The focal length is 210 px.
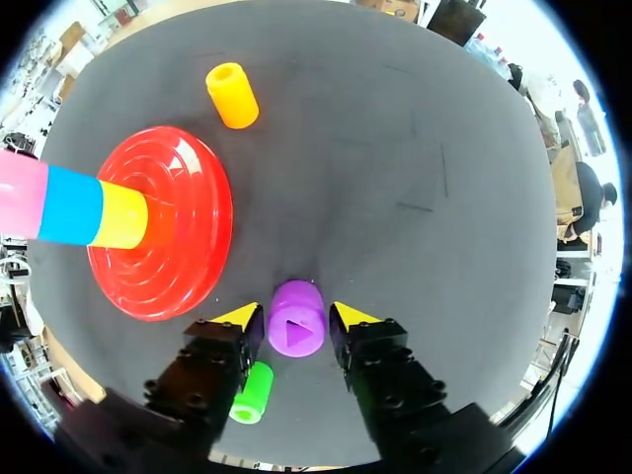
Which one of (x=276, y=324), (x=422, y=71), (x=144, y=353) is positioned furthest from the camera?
(x=422, y=71)

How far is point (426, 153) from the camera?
15.1 cm

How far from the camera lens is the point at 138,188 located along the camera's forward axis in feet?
0.42

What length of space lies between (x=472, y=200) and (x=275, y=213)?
0.595ft

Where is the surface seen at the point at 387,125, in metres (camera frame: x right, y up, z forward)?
(0.072, 0.090, 0.152)

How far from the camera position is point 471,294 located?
143 mm

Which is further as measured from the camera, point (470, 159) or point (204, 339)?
point (470, 159)

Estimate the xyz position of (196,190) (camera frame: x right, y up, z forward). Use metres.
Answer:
(-0.075, 0.028, 0.131)

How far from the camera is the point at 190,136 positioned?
0.449 feet

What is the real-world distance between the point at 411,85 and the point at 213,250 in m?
0.24

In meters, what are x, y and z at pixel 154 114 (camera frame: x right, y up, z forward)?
(-0.159, 0.124, 0.154)

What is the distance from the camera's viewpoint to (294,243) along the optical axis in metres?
0.15

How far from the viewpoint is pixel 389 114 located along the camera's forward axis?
0.15m

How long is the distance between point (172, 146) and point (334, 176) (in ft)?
0.42

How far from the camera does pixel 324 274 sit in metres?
0.15

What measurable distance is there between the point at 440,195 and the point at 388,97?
102 mm

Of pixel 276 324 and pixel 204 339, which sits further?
pixel 276 324

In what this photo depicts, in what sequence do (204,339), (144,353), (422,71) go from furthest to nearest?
(422,71) → (144,353) → (204,339)

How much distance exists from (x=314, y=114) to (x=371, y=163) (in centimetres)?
6.2

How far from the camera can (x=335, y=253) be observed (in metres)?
0.15

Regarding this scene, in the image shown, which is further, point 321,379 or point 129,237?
point 321,379

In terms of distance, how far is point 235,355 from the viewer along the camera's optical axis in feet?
0.22

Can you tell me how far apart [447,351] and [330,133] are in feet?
0.74
